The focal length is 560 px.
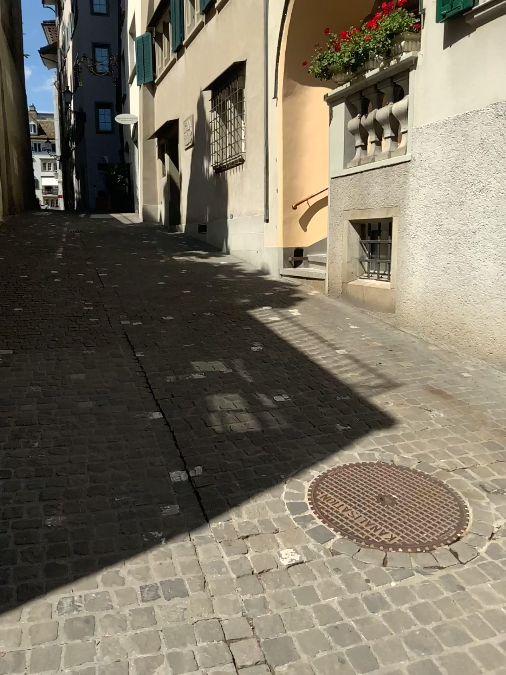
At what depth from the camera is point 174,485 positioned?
2.76m

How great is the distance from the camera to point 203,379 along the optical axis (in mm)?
4152

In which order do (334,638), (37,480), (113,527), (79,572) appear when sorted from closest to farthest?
1. (334,638)
2. (79,572)
3. (113,527)
4. (37,480)

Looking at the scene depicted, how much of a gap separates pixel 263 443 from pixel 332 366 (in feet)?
4.70

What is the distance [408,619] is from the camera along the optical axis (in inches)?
76.1

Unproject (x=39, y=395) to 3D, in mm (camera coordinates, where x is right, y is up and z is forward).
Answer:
(-1423, -398, 3732)

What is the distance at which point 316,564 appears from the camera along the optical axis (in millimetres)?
2203

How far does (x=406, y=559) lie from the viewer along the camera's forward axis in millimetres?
2246

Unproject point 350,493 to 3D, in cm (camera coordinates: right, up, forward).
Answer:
(46, -75, 269)

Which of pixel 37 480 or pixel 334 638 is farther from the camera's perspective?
pixel 37 480

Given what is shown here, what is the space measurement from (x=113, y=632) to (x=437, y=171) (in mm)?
4360

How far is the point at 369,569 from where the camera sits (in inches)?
85.8

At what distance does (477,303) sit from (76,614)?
12.2 ft

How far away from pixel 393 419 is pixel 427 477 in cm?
70

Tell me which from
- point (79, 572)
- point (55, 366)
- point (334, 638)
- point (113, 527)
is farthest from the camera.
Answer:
point (55, 366)

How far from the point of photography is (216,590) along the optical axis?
80.6 inches

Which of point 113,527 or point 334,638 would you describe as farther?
point 113,527

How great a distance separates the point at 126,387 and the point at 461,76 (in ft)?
11.9

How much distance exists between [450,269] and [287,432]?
2.33 metres

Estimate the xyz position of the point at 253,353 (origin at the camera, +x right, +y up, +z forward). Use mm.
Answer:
(-9, -151, 4770)

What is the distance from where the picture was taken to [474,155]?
4.38 meters

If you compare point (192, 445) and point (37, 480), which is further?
point (192, 445)

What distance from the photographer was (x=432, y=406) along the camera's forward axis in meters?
3.70
